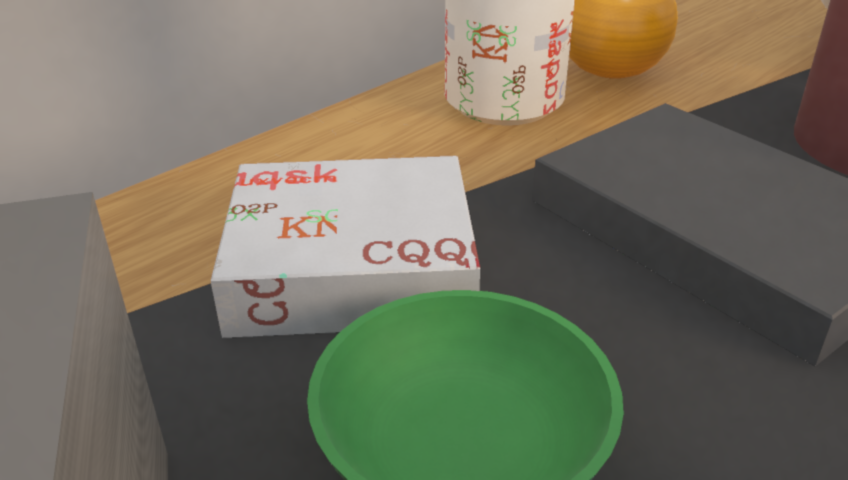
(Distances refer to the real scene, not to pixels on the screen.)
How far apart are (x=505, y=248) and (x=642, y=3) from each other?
177mm

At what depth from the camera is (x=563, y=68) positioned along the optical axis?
402 millimetres

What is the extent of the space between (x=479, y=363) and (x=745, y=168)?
0.150 meters

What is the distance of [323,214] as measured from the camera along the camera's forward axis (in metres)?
0.293

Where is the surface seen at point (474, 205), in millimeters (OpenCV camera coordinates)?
(22, -15, 346)

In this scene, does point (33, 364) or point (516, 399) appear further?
point (516, 399)

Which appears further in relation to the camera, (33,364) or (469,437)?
(469,437)

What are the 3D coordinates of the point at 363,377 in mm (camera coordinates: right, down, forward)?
(-18, 42, 245)

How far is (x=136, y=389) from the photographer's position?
20.1 centimetres

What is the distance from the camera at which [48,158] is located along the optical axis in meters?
0.528

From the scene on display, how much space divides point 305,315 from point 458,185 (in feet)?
0.260

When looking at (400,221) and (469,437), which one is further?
(400,221)

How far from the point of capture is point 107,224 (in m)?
0.338

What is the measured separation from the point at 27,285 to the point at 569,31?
0.991 feet

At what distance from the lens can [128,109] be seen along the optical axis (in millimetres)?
554

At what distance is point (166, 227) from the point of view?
0.336 metres

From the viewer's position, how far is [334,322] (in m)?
0.276

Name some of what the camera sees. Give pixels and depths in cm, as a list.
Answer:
- bowl (464, 393): 25.0 cm
